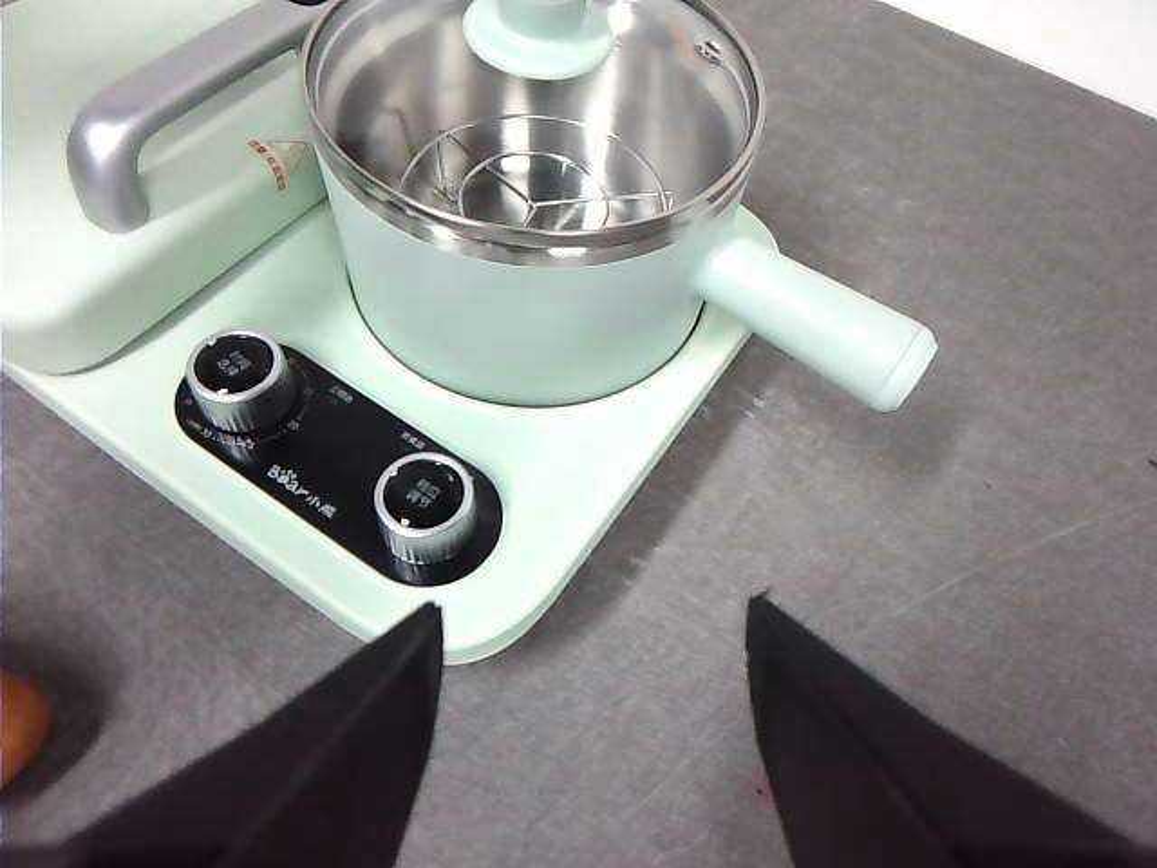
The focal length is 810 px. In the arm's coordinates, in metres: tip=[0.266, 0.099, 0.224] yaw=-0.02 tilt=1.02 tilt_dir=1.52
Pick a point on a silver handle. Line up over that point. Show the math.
Silver handle: pixel (111, 134)
Going straight down, the gripper lands: below the picture
Offset right in the picture: about -0.163 m
Offset up in the picture: about 0.196 m
Picture right, in the arm's axes = (cos(yaw), sin(yaw)) = (cos(-0.02), sin(-0.02)) = (1.000, -0.020)
Picture up, in the arm's axes = (-sin(yaw), cos(yaw)) = (0.020, 1.000)
Move = offset right * picture right + offset up * picture up = -0.163 * (1.000, -0.020) + 0.196 * (0.020, 1.000) = (-0.159, 0.199) m
Target = tip + move = (0.266, 0.099) + (-0.159, 0.199) = (0.107, 0.298) m
Distance to move = sqrt((-0.159)^2 + 0.199^2) = 0.255 m
Already lined up (within 0.02 m)? 0.255 >= 0.02, so no
